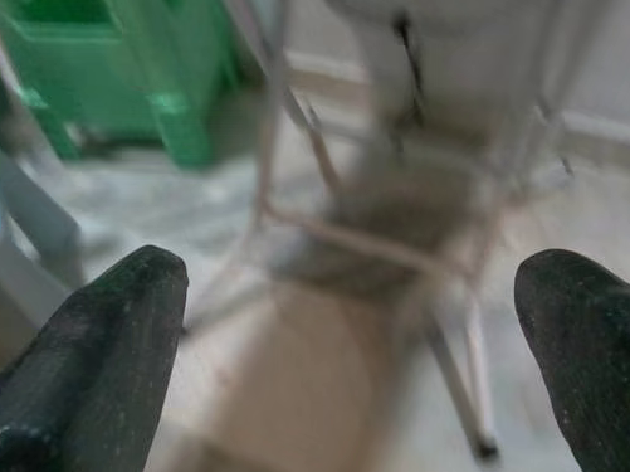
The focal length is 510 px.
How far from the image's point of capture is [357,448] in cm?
75.7

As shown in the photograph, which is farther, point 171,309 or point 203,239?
point 203,239

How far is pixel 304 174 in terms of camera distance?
1038 mm

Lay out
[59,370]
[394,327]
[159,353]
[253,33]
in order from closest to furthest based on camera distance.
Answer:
[59,370]
[159,353]
[253,33]
[394,327]

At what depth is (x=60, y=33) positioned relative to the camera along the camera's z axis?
0.91m

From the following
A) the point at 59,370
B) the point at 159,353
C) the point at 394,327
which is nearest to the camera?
the point at 59,370

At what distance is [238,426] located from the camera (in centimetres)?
78.3

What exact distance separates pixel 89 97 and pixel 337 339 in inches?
26.72

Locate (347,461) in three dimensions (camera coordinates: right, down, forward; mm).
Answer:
(48, 336, 753)

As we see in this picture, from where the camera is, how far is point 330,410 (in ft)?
2.57

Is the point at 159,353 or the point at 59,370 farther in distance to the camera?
the point at 159,353

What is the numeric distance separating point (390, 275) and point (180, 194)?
1.446ft

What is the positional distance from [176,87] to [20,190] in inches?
13.44

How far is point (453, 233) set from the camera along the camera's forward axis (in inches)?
36.80

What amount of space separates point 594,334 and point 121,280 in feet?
0.24

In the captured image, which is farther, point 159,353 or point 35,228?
point 35,228

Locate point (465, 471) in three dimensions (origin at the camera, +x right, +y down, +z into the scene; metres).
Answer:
(0.213, 0.333, 0.712)

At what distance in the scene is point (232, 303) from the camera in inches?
34.01

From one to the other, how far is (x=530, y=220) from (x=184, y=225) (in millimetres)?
643

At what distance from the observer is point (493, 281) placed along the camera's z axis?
2.837 feet

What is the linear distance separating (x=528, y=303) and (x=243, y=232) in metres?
0.87

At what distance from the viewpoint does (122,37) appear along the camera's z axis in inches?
35.44

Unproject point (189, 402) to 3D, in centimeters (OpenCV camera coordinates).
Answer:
(-19.7, 26.1, 79.7)
